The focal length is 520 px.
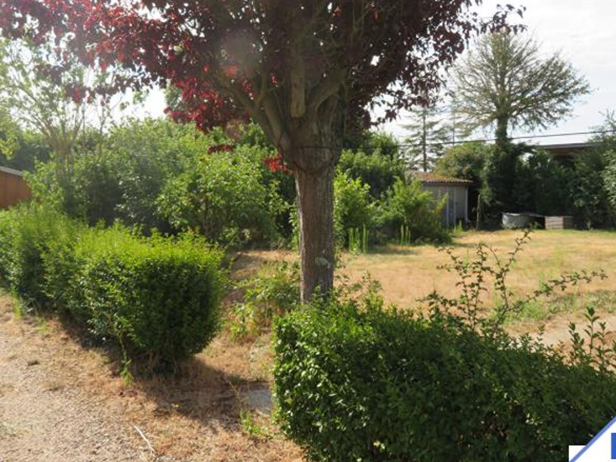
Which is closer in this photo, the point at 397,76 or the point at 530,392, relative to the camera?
the point at 530,392

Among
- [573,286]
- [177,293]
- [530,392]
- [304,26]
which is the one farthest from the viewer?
[573,286]

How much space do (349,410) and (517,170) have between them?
26.6 metres

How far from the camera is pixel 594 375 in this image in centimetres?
210

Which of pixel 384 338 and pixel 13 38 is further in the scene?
pixel 13 38

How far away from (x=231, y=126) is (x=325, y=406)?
3.39 metres

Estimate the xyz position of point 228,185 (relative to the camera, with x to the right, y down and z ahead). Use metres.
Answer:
(-1.51, -0.86, 9.70)

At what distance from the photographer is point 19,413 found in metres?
4.13

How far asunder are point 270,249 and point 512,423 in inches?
410

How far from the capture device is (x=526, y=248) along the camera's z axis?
14790 mm

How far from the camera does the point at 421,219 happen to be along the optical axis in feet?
55.8

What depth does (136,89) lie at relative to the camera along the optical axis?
3664 millimetres

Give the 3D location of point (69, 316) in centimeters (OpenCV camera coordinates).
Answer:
(-309, 111, 667)

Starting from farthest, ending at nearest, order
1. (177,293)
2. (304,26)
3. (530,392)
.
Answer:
(177,293)
(304,26)
(530,392)

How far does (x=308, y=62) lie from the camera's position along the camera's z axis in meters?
3.35

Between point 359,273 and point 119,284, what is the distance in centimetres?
610

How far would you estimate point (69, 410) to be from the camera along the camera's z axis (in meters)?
4.22

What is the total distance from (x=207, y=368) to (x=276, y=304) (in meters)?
1.36

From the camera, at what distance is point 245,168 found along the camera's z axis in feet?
33.8

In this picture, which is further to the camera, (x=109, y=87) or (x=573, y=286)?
(x=573, y=286)

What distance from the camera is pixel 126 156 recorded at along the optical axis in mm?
11566

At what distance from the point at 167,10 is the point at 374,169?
656 inches

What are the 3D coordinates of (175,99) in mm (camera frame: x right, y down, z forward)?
(-1555, -1537, 5912)
